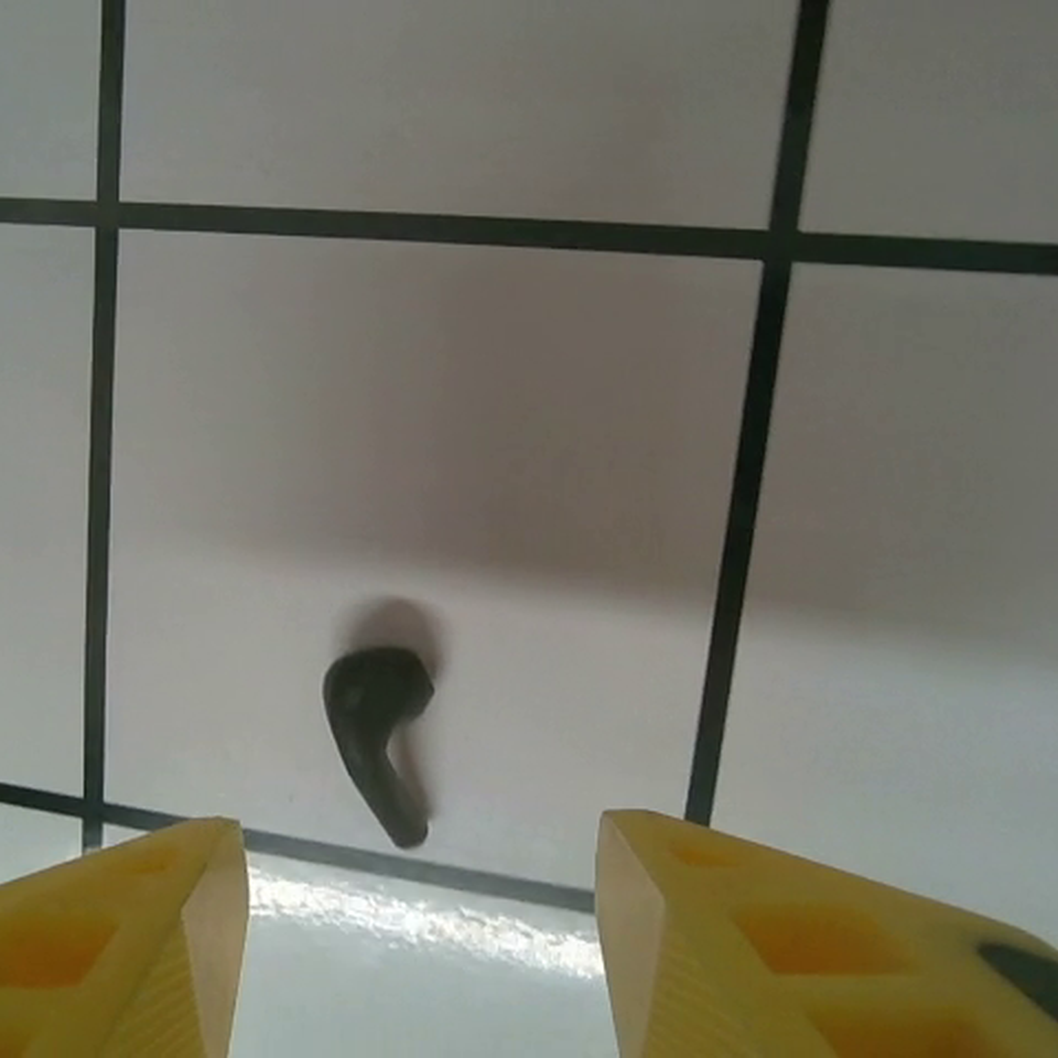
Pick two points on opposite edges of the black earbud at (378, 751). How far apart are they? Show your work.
Actual span ≈ 2.7 cm
Opposite edges: (378, 646), (378, 821)
Span in the image = 821 - 646 = 175 px
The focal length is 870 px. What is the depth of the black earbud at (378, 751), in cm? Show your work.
Depth = focal length · actual span / span in the image = 870 · 2.7 / 175 = 13.4 cm
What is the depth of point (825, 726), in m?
0.12
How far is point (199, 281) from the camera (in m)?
0.13
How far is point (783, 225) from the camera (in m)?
0.12
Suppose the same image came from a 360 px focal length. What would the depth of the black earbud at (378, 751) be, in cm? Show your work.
Depth = focal length · actual span / span in the image = 360 · 2.7 / 175 = 5.6 cm
